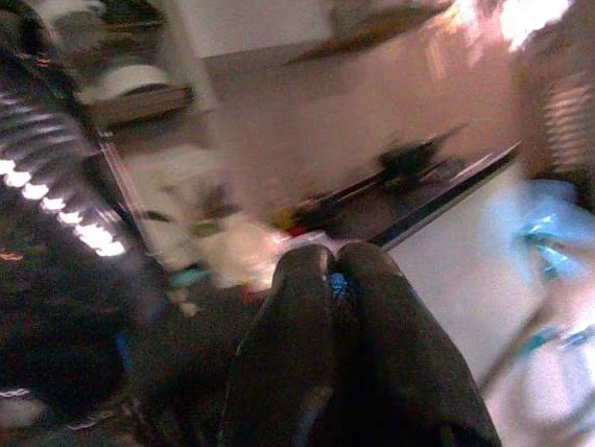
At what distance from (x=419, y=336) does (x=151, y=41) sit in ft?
3.094

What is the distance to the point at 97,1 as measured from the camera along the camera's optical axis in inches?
32.41

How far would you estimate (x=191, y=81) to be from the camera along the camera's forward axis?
0.873 m

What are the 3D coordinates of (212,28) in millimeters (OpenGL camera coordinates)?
(-178, 407, -872)

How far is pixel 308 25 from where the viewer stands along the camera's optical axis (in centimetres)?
96.4

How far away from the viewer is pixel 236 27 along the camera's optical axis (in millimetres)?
889

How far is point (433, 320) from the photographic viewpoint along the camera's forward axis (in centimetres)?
7.0

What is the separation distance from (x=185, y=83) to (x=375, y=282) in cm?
88.9

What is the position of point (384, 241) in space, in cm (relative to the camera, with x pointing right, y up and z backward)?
(19.2, -4.0, -92.8)

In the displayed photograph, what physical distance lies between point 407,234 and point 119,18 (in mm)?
760

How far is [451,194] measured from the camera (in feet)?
3.555

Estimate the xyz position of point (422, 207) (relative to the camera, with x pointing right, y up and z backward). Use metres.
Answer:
(0.299, 0.038, -1.007)

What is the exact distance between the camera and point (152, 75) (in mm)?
860

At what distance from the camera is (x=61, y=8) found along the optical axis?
31.80 inches

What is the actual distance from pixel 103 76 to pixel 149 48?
109 millimetres

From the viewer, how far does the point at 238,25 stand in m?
0.889
